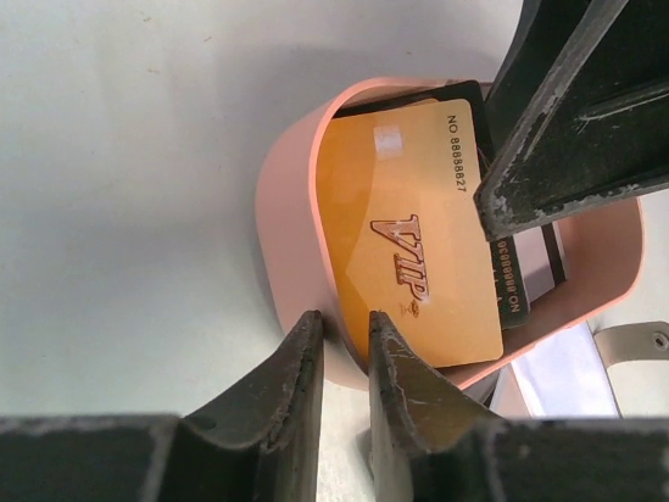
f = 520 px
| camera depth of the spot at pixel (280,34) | 19 cm. |
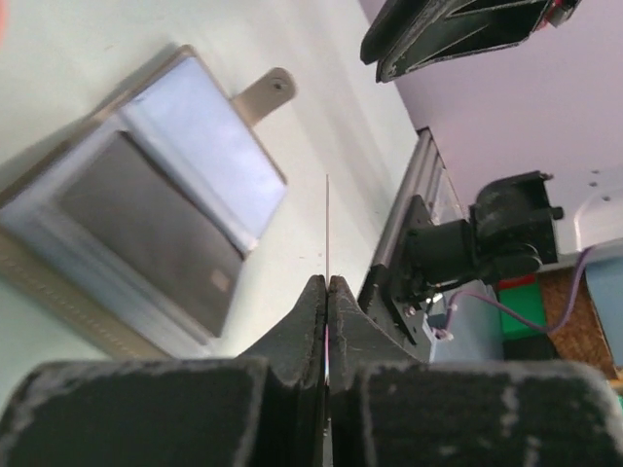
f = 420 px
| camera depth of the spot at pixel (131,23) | 22 cm. |
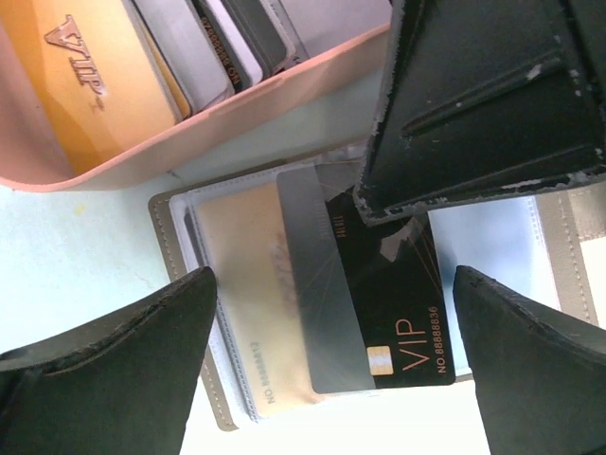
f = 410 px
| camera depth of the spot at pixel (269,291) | 15 cm. |
